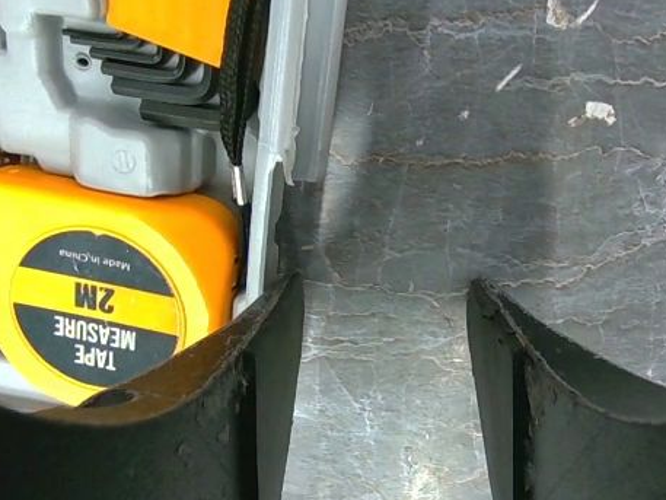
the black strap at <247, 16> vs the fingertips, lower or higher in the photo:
higher
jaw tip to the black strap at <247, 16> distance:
7.4 centimetres
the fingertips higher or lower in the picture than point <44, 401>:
higher
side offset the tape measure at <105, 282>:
6.4 centimetres to the left
